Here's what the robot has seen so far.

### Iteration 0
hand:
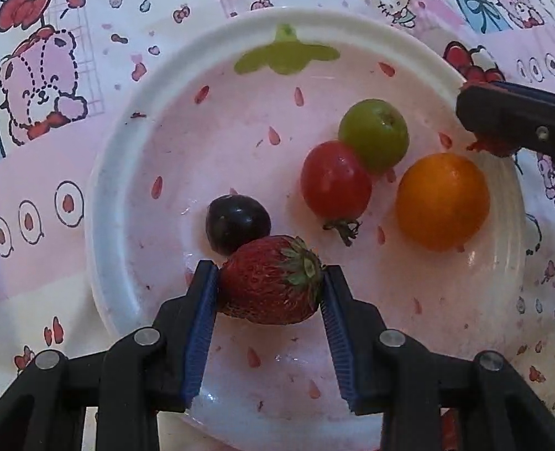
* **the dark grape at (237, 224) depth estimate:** 129 millimeters.

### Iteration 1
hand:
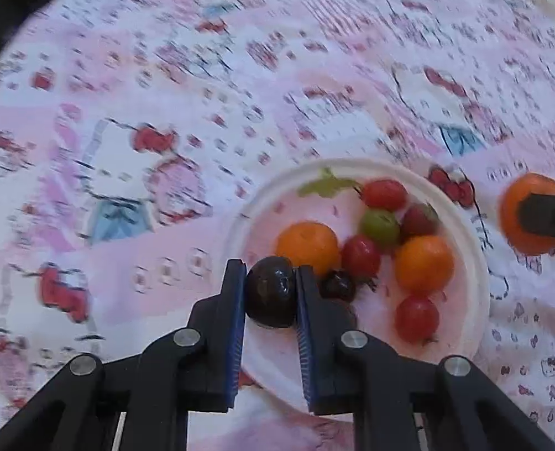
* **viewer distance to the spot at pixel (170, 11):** 416 millimeters.
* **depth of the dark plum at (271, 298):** 107 millimeters.
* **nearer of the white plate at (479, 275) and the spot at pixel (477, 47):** The white plate at (479, 275).
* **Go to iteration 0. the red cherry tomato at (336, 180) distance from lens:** 130 millimeters.
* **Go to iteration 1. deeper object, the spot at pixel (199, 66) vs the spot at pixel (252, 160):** The spot at pixel (199, 66).
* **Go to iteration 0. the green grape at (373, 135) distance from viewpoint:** 136 millimeters.
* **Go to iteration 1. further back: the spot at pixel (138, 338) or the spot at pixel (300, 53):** The spot at pixel (300, 53).
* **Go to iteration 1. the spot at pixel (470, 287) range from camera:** 224 millimeters.
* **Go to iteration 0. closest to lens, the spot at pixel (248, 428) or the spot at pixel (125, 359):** The spot at pixel (125, 359).
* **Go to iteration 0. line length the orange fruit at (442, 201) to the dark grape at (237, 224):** 82 millimeters.
